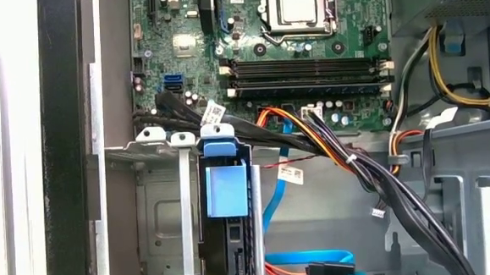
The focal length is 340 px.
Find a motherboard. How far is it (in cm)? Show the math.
Location: (249, 36)
Opposite edges: (132, 47), (389, 47)
Size in the image = 389 - 132 = 257 px
Actual size ≈ 24.3 cm
Distance from the camera = focal length × actual size / size in the image = 340 × 24.3 / 257 = 32.1 cm
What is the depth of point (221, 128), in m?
0.172
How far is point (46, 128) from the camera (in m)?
0.154
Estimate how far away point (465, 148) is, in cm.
22.8
